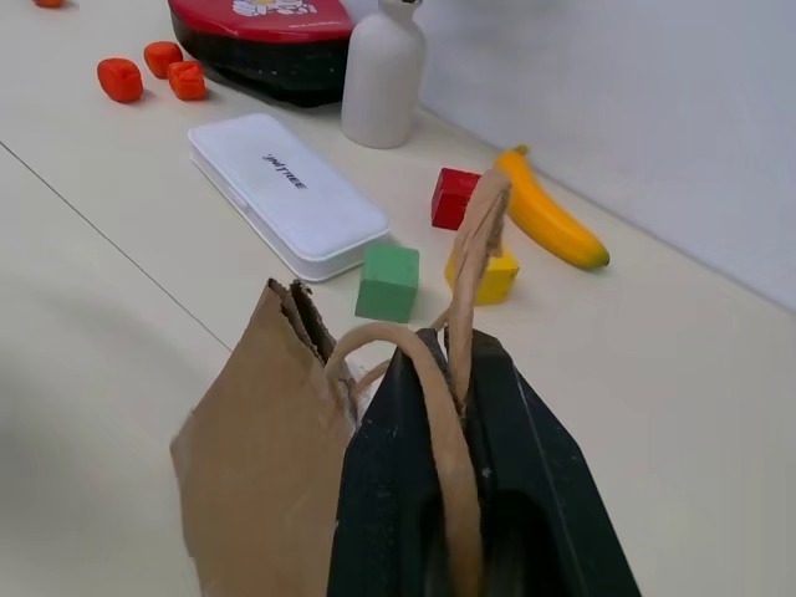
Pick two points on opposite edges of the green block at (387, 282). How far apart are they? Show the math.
Physical span: about 4.1 cm
Edges: (360, 278), (417, 287)
Span in pixels = sqrt((417 - 360)^2 + (287 - 278)^2) = 58 px
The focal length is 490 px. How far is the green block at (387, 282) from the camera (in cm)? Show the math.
Depth = focal length * physical span / span in pixels = 490 * 4.1 / 58 = 34.6 cm
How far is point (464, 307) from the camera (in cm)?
7.9
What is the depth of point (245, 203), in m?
0.406
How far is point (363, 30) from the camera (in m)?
0.487
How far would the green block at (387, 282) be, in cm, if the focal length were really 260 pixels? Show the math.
Depth = focal length * physical span / span in pixels = 260 * 4.1 / 58 = 18.4 cm
